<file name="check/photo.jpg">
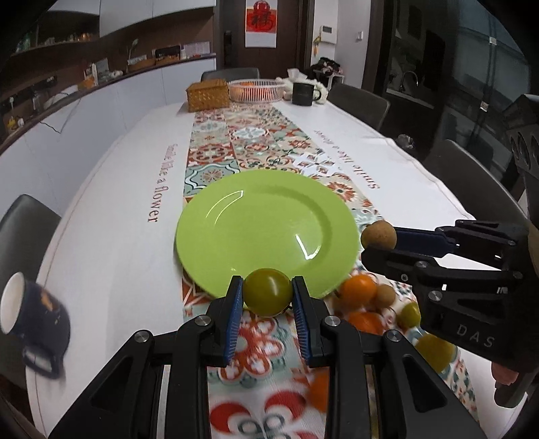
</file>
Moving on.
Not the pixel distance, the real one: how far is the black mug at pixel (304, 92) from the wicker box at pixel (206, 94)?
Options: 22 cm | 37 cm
37 cm

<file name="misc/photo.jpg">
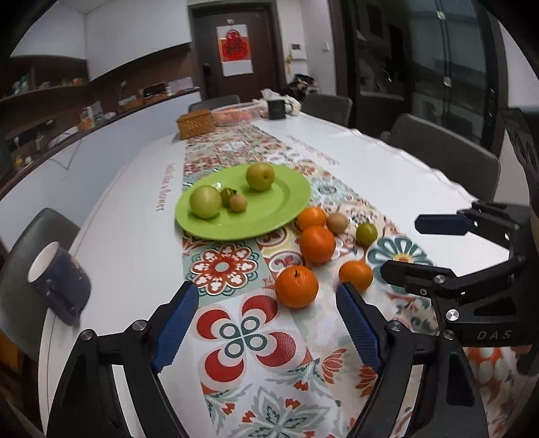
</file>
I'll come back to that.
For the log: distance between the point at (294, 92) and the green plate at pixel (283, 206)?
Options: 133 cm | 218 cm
218 cm

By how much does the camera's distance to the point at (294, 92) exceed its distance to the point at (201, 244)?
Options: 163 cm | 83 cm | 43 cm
163 cm

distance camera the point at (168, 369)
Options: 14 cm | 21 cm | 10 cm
14 cm

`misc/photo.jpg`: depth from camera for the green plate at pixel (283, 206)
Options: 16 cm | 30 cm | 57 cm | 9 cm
30 cm

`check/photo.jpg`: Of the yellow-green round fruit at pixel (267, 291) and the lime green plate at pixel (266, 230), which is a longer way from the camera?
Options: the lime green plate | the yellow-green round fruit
the lime green plate

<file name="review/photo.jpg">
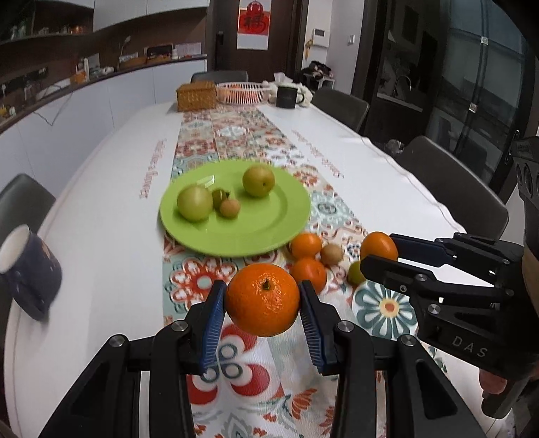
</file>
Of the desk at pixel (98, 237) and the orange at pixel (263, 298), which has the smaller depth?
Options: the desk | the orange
the orange

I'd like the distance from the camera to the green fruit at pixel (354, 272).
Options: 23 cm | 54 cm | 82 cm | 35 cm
23 cm

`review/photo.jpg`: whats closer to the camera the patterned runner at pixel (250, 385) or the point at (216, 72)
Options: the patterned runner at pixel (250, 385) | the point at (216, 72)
the patterned runner at pixel (250, 385)

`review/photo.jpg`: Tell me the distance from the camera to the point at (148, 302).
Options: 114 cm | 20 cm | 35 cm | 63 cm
20 cm

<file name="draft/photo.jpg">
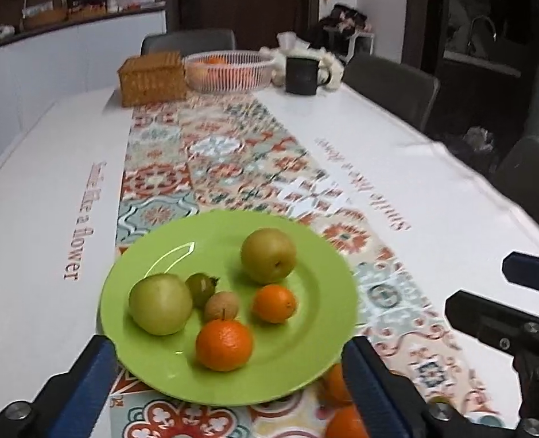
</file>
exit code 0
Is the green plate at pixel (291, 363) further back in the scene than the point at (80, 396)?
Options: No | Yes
Yes

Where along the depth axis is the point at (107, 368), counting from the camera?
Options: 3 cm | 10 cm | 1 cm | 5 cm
10 cm

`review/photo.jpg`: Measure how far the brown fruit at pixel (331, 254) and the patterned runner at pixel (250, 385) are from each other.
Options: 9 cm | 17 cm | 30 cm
17 cm

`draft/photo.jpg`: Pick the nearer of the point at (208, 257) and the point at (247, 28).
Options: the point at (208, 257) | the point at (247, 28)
the point at (208, 257)

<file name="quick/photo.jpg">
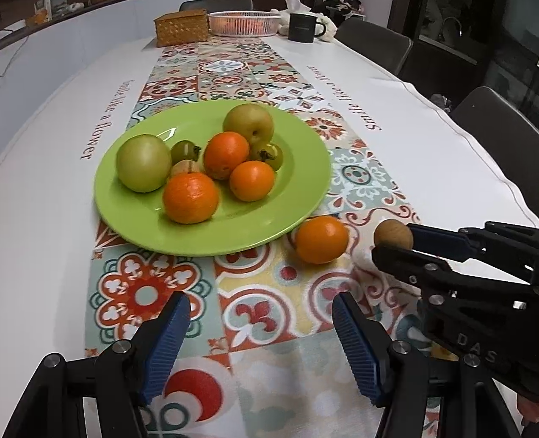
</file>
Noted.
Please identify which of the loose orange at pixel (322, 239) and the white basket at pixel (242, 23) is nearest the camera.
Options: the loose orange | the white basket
the loose orange

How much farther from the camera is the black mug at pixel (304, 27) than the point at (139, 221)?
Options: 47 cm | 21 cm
47 cm

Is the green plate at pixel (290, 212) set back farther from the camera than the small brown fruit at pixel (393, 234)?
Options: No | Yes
Yes

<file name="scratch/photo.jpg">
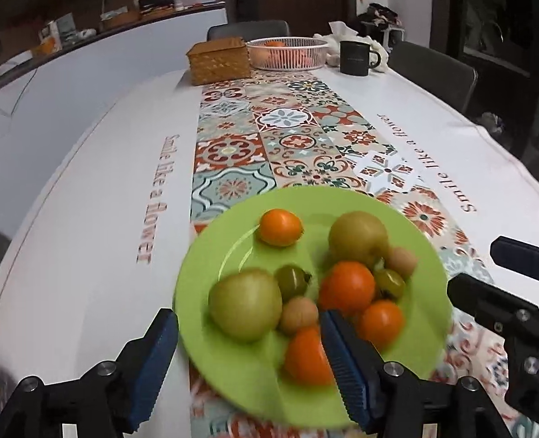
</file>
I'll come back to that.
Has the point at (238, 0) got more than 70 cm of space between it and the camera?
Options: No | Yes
Yes

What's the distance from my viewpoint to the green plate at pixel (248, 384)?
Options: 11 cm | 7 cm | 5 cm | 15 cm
15 cm

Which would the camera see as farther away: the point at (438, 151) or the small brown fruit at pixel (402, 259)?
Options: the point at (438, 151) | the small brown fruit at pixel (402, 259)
the point at (438, 151)

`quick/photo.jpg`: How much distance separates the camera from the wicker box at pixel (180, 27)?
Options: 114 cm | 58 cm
58 cm

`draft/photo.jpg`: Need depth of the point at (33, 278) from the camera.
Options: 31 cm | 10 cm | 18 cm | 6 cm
31 cm

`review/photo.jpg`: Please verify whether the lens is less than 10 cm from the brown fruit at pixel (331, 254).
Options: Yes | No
No

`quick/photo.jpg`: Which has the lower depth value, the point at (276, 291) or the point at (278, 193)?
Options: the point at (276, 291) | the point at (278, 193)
the point at (276, 291)

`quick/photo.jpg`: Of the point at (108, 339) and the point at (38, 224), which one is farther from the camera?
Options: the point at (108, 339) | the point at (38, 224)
the point at (38, 224)

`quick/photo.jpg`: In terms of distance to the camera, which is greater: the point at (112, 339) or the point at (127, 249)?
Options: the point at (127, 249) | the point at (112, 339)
the point at (127, 249)

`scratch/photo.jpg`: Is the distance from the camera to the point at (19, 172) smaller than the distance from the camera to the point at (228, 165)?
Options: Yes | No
No

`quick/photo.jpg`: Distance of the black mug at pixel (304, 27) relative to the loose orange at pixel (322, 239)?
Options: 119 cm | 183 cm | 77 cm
77 cm

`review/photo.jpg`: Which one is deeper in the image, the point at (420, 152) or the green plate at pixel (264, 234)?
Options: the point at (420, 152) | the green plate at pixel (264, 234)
the point at (420, 152)

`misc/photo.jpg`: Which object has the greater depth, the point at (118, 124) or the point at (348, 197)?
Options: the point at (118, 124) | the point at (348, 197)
the point at (118, 124)

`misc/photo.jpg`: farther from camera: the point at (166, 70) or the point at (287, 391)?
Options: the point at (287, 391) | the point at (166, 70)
the point at (166, 70)

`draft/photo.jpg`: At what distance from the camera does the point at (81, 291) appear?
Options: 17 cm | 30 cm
30 cm

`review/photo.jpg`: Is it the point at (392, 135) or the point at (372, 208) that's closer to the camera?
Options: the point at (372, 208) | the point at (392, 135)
the point at (372, 208)

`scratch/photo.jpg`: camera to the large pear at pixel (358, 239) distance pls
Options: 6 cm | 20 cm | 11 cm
20 cm

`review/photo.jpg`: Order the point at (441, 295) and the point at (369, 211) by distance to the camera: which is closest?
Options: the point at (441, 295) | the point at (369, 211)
the point at (441, 295)

